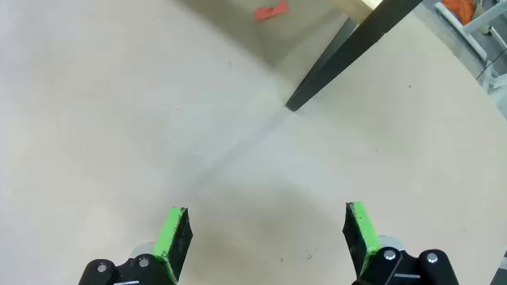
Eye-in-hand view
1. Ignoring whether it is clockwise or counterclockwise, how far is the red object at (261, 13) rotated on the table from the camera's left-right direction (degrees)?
24
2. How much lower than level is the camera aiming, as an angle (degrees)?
81
